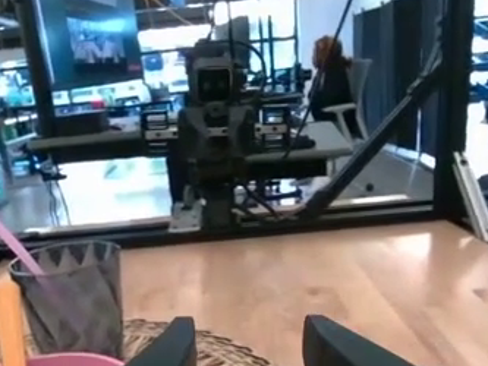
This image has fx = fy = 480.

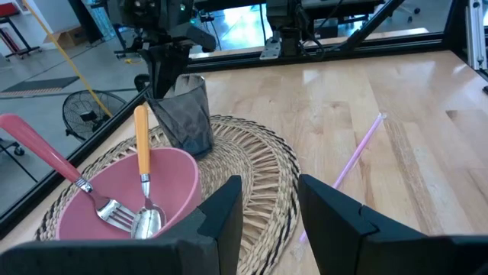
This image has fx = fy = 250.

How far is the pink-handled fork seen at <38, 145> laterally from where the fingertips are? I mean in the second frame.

Left: 24 cm

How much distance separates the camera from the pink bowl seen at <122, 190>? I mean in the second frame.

32 cm

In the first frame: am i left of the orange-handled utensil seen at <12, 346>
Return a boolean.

False

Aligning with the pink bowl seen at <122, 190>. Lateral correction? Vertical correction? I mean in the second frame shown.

Left: 17 cm; down: 11 cm

